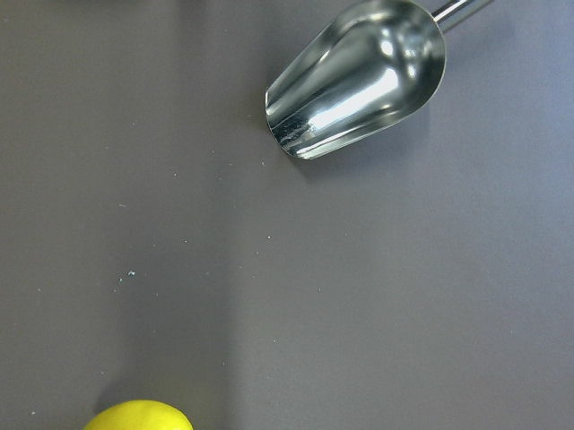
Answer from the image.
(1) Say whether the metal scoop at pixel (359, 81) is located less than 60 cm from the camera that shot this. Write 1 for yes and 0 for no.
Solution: 1
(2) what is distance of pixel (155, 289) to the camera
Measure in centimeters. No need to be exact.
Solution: 35
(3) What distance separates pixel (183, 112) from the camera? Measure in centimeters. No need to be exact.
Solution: 36
